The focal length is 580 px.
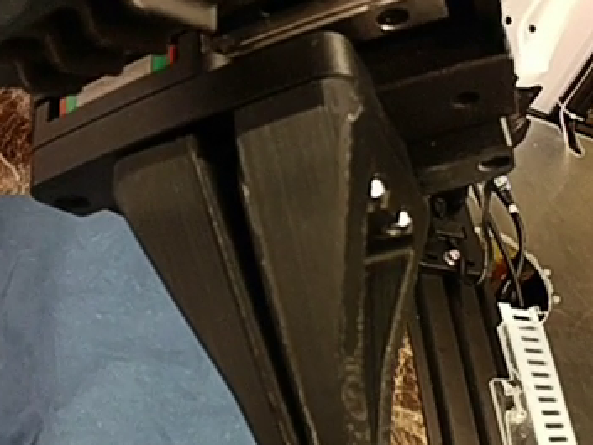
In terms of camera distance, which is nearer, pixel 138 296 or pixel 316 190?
pixel 316 190

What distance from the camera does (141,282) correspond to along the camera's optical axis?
35.9 centimetres

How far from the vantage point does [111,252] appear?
0.366 metres

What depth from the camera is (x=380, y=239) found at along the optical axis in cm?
12.3

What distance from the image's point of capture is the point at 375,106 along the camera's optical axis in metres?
0.100

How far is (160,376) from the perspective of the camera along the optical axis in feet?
1.044

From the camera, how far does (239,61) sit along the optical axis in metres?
0.096

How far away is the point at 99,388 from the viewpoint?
30.0 cm

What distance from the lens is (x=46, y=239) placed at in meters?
0.357

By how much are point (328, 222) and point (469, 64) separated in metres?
0.043

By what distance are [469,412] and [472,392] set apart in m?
0.022

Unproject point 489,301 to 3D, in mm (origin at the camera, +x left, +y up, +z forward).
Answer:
(-155, -63, 443)

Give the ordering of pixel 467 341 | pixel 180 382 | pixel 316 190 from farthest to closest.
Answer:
1. pixel 467 341
2. pixel 180 382
3. pixel 316 190

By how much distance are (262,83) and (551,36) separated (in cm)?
33.7

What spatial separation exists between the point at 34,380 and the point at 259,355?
0.248 m

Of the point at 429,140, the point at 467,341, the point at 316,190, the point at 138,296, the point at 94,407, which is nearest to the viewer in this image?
the point at 316,190

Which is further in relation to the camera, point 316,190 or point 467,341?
point 467,341

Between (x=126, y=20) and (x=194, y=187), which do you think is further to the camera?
(x=194, y=187)

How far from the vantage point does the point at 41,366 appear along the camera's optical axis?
29.7 cm

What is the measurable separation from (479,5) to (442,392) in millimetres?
322

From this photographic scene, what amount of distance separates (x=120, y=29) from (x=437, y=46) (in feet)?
0.222

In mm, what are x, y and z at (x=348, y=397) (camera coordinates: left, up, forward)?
(-8, -29, 92)

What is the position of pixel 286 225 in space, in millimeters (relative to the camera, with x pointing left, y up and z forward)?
(2, -1, 91)
